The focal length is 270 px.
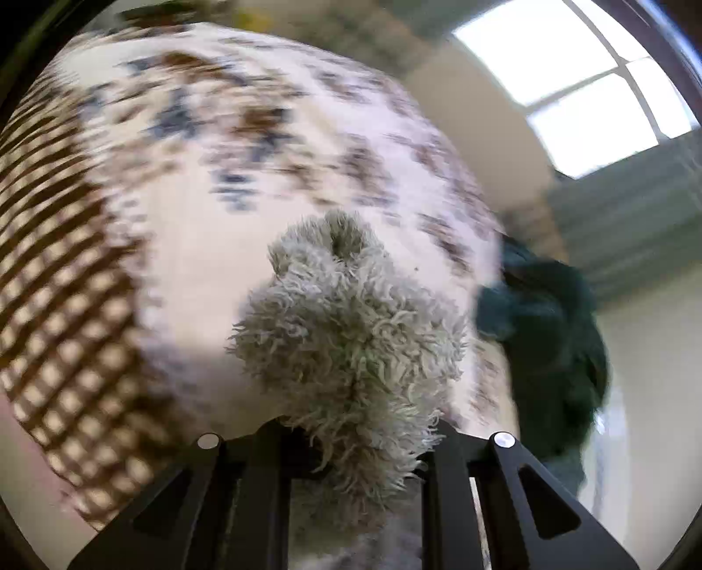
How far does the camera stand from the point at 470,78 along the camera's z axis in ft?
3.658

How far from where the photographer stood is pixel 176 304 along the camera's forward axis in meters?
0.202

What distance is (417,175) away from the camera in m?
0.707

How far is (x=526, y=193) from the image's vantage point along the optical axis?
4.339ft

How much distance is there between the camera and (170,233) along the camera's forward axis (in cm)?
21.5

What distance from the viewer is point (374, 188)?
51.4cm

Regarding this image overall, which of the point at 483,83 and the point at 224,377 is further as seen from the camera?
the point at 483,83

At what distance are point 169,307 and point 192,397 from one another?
0.262ft

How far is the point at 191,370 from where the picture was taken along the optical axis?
0.638 ft

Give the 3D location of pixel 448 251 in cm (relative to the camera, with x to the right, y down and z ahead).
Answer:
(24.7, -11.3, 66.1)

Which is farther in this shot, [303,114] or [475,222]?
[475,222]

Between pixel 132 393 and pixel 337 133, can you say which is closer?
pixel 132 393

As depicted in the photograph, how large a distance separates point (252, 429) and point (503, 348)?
2.593 ft

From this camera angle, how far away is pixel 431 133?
1.075 m

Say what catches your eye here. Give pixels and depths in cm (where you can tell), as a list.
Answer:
- window [583, 78]
- dark teal garment [552, 342]: 61.5 cm
- bedspread [184, 184]: 24.1 cm
- grey pants [347, 325]

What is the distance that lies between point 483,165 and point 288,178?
1.504m

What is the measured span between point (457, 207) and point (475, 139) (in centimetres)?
88.4

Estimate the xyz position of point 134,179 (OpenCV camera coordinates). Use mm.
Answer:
(-234, -125, 198)
